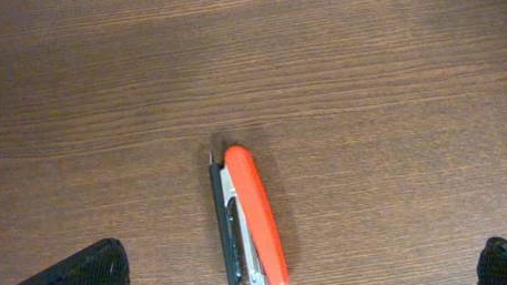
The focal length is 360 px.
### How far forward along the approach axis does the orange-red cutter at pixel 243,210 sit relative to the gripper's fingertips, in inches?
5.2in

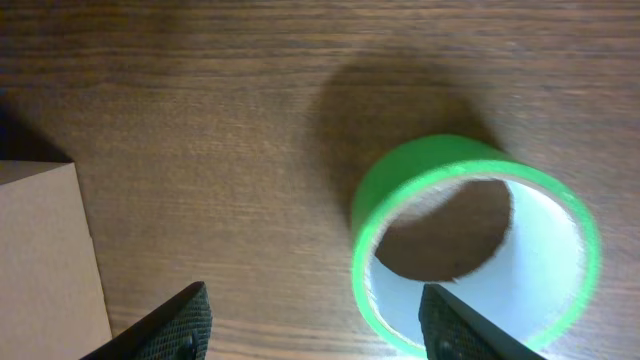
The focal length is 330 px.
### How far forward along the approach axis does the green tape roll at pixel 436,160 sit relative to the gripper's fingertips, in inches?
1.6in

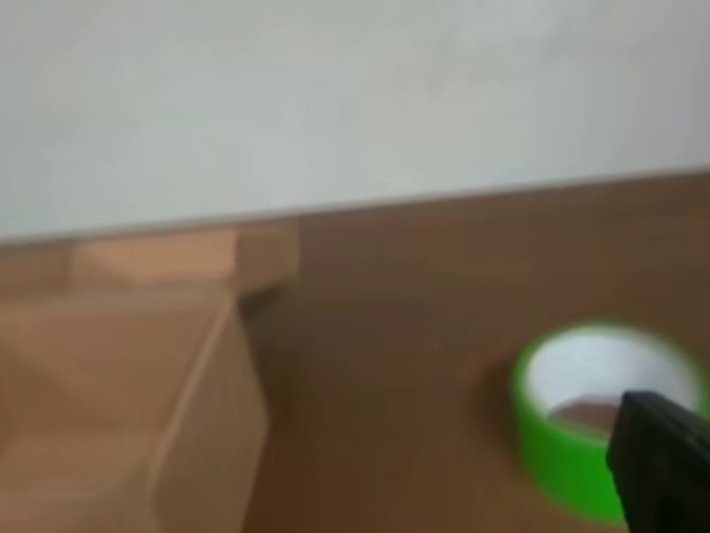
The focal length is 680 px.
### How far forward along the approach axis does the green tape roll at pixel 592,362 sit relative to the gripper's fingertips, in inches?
9.3in

